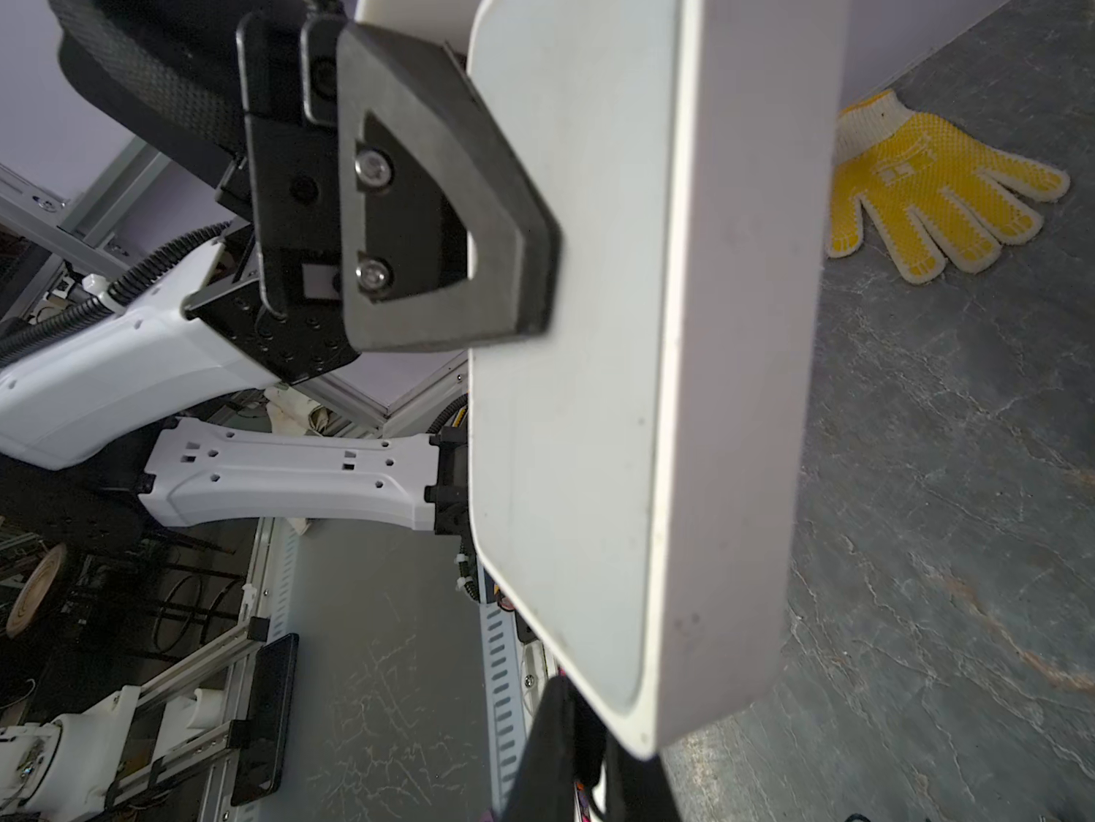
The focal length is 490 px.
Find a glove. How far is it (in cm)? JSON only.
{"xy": [916, 172], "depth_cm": 45.4}
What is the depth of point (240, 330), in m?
0.230
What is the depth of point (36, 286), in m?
0.631
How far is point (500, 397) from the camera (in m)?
0.093
